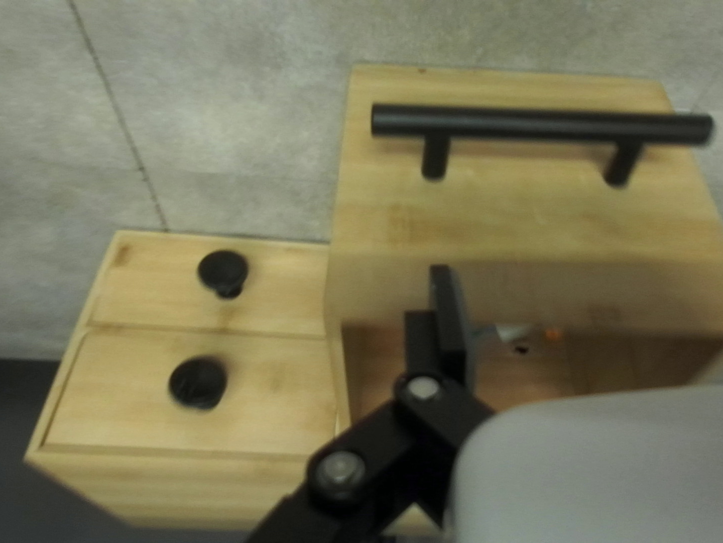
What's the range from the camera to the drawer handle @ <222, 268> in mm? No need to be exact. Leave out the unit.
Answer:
350
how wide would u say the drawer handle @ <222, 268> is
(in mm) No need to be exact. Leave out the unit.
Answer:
31
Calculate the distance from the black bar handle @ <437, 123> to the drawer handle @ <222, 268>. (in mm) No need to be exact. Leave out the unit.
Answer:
199
